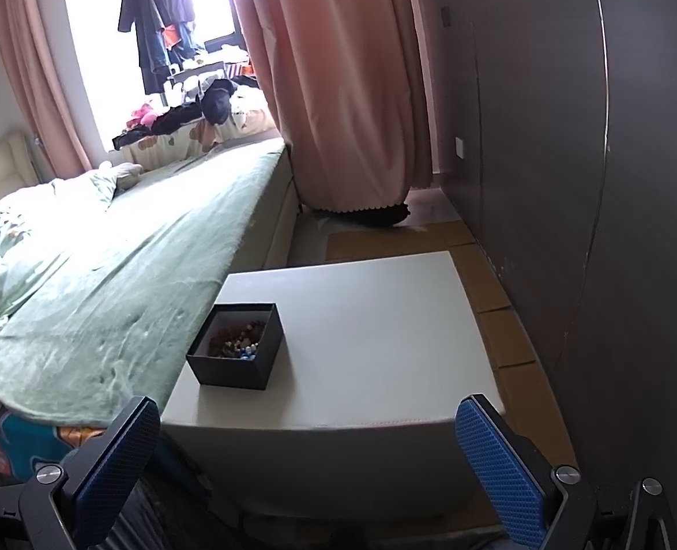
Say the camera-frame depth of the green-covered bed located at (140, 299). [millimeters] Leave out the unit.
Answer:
680
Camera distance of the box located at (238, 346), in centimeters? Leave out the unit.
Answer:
48.7
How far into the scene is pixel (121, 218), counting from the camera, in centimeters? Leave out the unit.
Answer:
125.0
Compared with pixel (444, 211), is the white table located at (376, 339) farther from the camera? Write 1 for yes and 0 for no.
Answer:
0
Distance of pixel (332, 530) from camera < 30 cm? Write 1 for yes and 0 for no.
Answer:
0
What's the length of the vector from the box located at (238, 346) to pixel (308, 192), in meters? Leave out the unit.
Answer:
1.419
